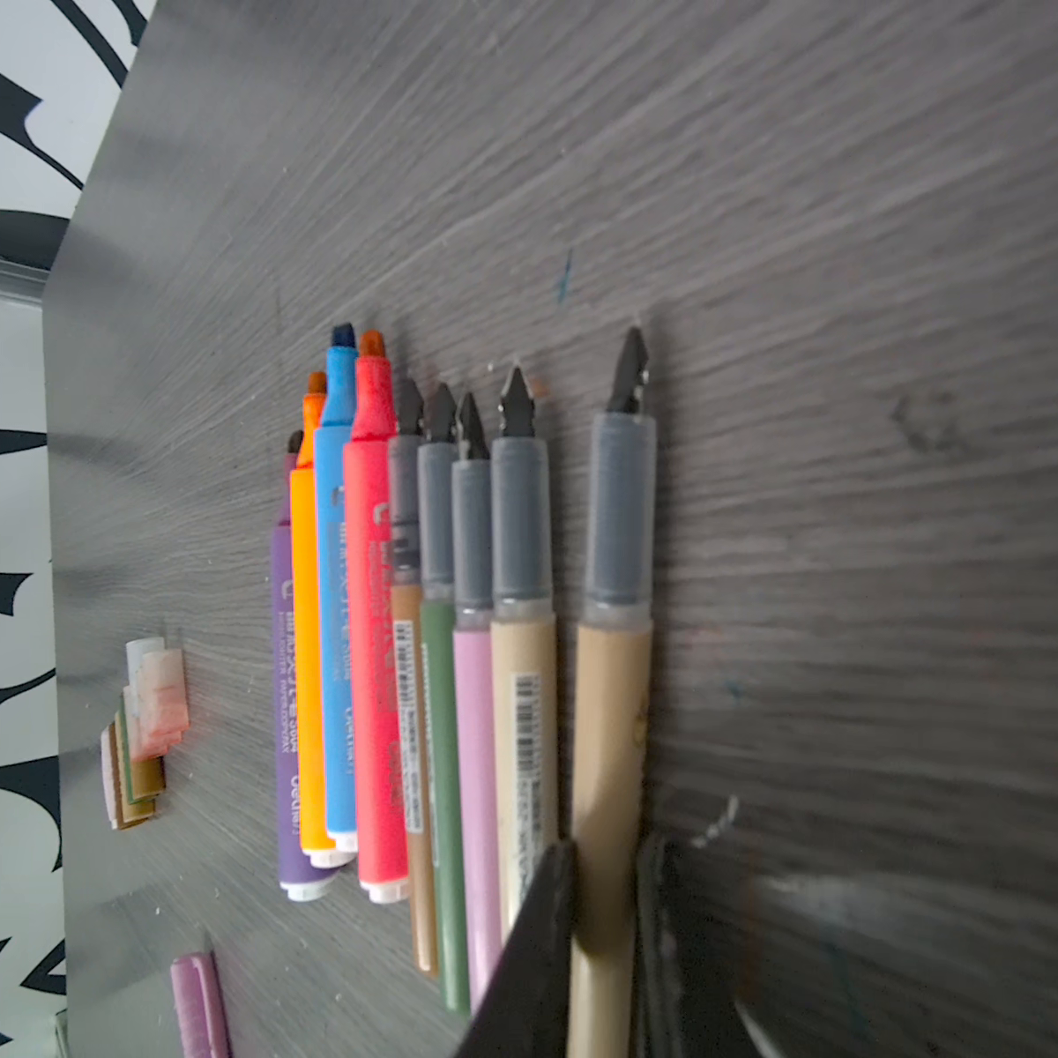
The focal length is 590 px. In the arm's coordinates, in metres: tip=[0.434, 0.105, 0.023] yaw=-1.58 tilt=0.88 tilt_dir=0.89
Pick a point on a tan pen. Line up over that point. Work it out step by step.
Tan pen: pixel (615, 715)
Spot straight below the gripper: (607, 871)
Error right in the picture ≈ 0.003 m
Error up in the picture ≈ 0.023 m
Picture right, in the arm's axes = (cos(yaw), sin(yaw)) = (cos(-1.58), sin(-1.58)) = (-0.009, -1.000)
Picture up, in the arm's axes = (-sin(yaw), cos(yaw)) = (1.000, -0.009)
Move = error right · picture right + error up · picture up = 0.003 · (-0.009, -1.000) + 0.023 · (1.000, -0.009) = (0.023, -0.003) m
Goal = tip + move = (0.434, 0.105) + (0.023, -0.003) = (0.457, 0.102) m
Distance to move = √(0.023² + (-0.003)²) = 0.023 m
Lined up to begin with (within 0.02 m)? 0.023 ≥ 0.02, so no
